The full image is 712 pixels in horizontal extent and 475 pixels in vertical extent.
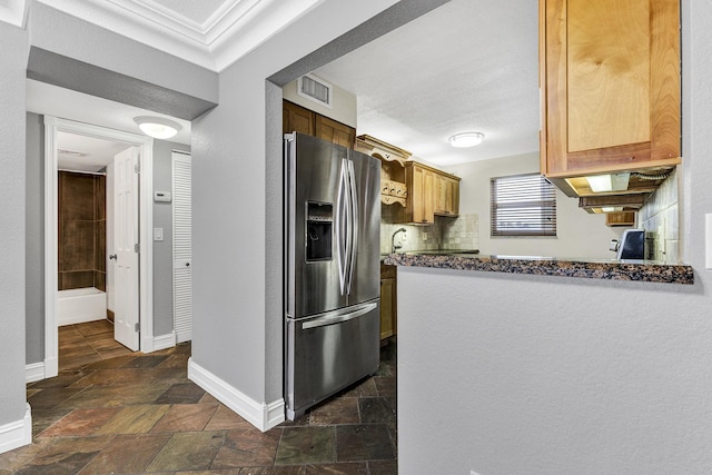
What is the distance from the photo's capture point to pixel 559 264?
102 cm

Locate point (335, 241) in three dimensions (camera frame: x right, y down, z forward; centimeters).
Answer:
(-15, 3, 248)

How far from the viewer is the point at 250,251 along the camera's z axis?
2.22 m

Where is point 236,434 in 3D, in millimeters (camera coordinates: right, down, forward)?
(-727, 1196, 2080)

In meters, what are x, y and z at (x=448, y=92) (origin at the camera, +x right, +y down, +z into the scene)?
(0.81, -1.26, 2.99)

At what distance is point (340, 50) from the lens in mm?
1815

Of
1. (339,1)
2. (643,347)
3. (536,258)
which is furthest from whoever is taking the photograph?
(339,1)

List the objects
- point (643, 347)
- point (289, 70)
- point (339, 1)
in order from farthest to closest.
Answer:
point (289, 70), point (339, 1), point (643, 347)

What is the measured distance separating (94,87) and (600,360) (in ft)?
9.57

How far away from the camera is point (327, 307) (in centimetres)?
244

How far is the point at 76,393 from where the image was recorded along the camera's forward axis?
2617 mm

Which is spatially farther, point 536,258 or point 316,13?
point 316,13

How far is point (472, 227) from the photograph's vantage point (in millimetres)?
5527

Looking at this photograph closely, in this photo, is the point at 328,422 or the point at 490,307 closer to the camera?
the point at 490,307

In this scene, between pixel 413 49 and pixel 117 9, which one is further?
pixel 413 49

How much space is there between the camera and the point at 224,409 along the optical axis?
237cm

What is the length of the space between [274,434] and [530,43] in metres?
2.97

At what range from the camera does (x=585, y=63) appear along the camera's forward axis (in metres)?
1.16

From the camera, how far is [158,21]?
2.02 metres

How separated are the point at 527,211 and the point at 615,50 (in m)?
4.29

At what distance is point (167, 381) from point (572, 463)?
2901 mm

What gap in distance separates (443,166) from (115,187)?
474 centimetres

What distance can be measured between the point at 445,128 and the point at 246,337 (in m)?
3.10
